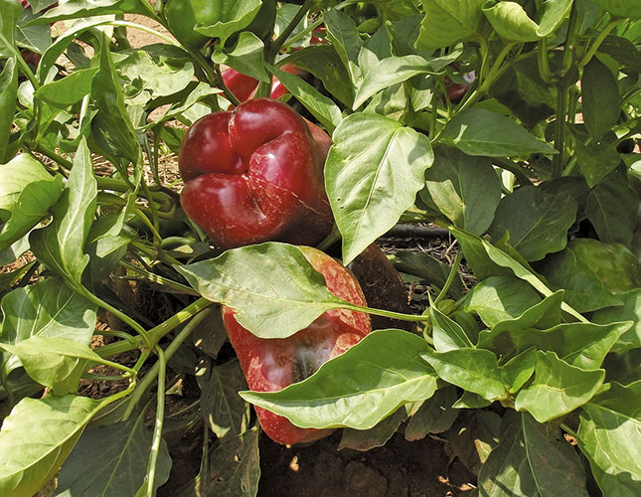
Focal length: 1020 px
Question: Checking: how far is the red pepper in background @ (299, 348) from my camera right now? In mm, please. Number only.
Answer: 590

Question: Is point (373, 277) farther from the camera than the large green leaf @ (357, 384)?
Answer: yep

Question: is point (111, 88) closer than 310 mm to the camera
Answer: nope

Question: please estimate depth for point (561, 332)
In mm, please. Number only.
Answer: 521

Question: Report the point-to-point distance between the red pepper in background @ (299, 348) and the large green leaf @ (357, 384). In mm, please. Number only.
Answer: 71

Question: What's the depth to point (603, 260)? In mm, please. Number only.
Answer: 636

Question: Distance from point (561, 332) to point (603, 260)? In mm, please. Number only.
Answer: 132

